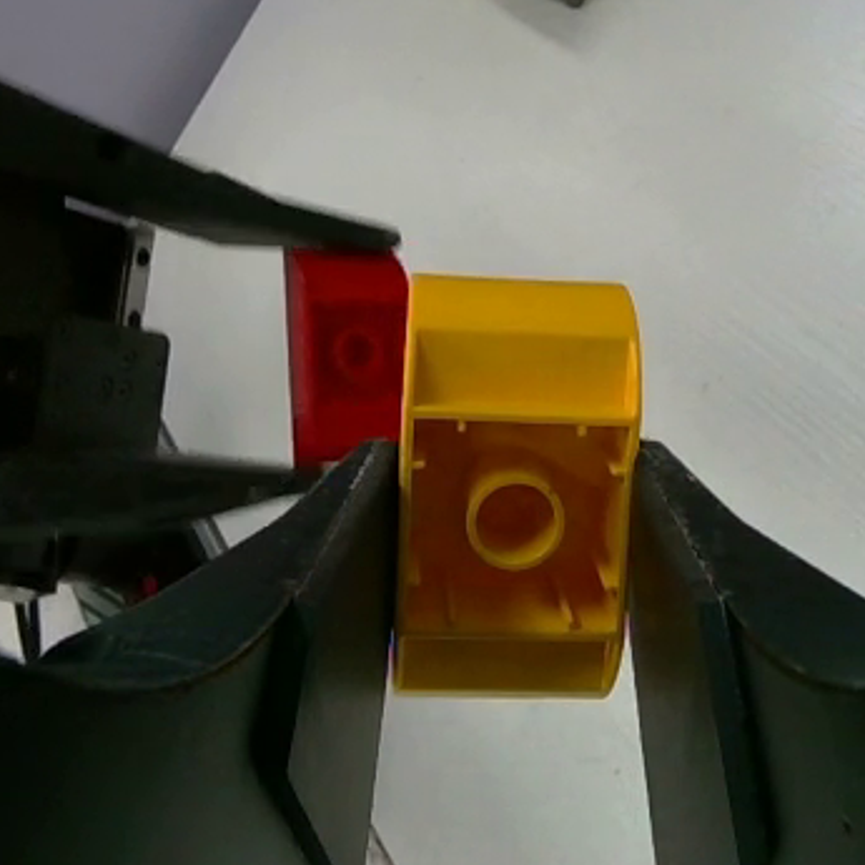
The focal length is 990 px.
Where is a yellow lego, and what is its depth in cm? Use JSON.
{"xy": [522, 394], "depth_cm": 13.1}
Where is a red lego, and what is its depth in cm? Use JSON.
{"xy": [344, 299], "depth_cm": 26.6}
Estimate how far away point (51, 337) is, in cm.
26.2
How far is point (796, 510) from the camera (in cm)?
37.4
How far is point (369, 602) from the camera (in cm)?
11.6
